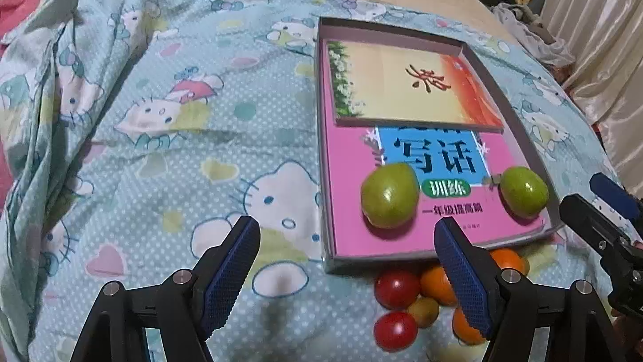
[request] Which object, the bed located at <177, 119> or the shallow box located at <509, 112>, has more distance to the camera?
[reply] That would be the shallow box.
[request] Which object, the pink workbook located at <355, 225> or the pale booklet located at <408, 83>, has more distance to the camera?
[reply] That would be the pale booklet.
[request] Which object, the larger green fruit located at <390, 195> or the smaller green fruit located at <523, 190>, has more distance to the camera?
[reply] That would be the smaller green fruit.
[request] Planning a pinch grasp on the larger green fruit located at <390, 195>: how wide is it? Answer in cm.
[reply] Approximately 4.0 centimetres.
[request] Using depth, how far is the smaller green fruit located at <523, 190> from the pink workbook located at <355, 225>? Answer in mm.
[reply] About 152 millimetres apart.
